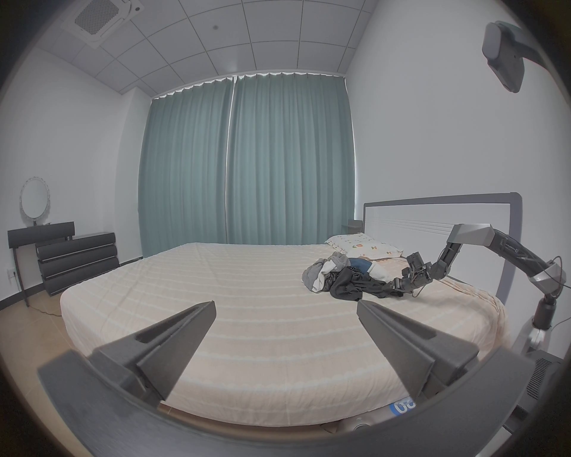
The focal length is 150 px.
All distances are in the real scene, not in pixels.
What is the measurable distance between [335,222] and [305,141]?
114.1cm

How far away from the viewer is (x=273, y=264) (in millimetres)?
1023

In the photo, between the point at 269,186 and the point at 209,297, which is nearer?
the point at 209,297

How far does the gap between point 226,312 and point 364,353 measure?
0.452 metres

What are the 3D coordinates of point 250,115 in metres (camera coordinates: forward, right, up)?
(1.807, -0.472, 1.554)

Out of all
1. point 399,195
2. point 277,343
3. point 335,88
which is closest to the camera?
point 277,343

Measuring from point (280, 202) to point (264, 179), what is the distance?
0.363 m

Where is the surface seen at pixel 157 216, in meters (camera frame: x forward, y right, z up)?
(1.969, -1.961, 0.181)

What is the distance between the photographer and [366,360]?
0.278 m

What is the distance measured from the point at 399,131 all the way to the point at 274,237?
1.748m

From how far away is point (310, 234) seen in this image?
78.65 inches

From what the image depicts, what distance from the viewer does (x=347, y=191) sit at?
1940 mm

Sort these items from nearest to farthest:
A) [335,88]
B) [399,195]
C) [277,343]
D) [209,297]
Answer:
1. [277,343]
2. [209,297]
3. [399,195]
4. [335,88]

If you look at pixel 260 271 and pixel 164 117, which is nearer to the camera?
pixel 260 271

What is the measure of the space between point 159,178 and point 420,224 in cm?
309.4

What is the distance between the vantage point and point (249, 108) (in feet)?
5.888

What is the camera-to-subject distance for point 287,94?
1771mm

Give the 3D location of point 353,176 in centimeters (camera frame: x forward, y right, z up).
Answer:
(190.5, 91.0, 68.9)

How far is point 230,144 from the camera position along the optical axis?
185.5 cm

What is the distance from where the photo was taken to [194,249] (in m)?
1.367

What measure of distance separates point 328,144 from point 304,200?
33.16 inches

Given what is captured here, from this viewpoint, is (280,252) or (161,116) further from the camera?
(161,116)

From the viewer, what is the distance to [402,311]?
44.1 cm
